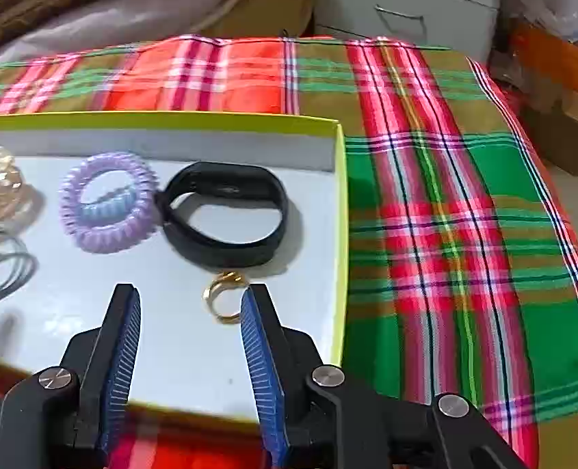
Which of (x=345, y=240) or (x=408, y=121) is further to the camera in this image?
(x=408, y=121)

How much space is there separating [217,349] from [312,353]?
0.083m

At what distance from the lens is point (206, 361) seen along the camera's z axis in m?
0.166

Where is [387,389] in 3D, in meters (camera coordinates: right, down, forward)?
(0.042, 0.063, 0.161)

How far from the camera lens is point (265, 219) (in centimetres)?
21.1

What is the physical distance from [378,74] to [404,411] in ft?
0.872

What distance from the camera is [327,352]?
166 mm

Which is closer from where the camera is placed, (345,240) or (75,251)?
(345,240)

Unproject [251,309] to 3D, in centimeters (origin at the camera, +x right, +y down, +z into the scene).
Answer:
(-0.9, 2.0, 11.0)

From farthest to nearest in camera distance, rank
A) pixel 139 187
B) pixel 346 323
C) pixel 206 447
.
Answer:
pixel 139 187 → pixel 346 323 → pixel 206 447

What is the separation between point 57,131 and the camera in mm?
228

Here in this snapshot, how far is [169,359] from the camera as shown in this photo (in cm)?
16.5

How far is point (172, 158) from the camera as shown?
235mm

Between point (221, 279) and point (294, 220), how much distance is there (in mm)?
49

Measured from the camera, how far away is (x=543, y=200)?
0.730ft

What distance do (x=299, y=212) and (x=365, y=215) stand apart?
0.116 ft

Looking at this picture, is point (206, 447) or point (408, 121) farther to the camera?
point (408, 121)

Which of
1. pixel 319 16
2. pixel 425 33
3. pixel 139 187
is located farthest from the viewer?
pixel 319 16

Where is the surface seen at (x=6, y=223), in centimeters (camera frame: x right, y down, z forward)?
(-16.0, -0.3, 20.3)

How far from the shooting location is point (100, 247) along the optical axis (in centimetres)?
19.6

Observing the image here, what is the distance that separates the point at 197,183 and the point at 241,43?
16.6 centimetres

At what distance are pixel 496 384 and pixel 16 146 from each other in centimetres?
31.2

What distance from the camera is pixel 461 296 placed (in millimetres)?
186
